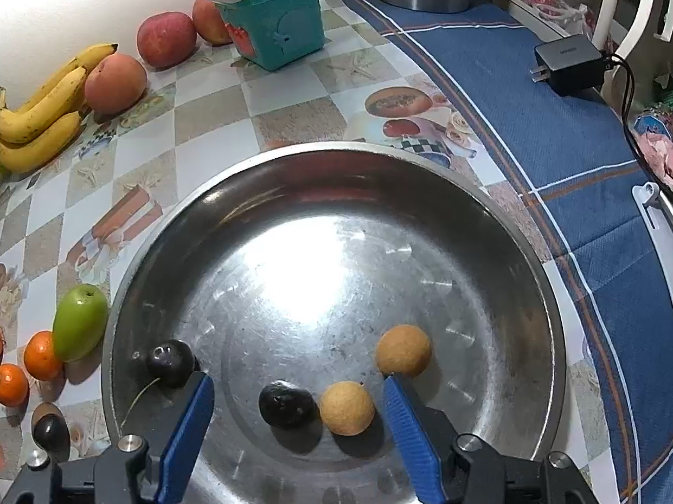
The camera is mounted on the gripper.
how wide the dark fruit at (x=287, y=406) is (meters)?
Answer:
0.027 meters.
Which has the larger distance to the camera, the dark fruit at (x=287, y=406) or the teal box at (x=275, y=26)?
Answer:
The teal box.
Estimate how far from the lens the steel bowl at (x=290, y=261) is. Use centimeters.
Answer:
19.4 centimeters.
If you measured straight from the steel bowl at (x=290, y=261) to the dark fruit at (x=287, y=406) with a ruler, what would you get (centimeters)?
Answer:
8.5 centimeters.
